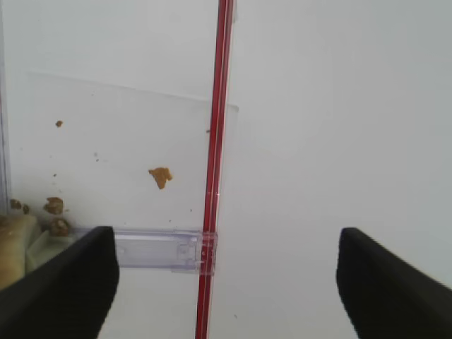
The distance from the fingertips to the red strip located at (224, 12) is 19.5 centimeters.
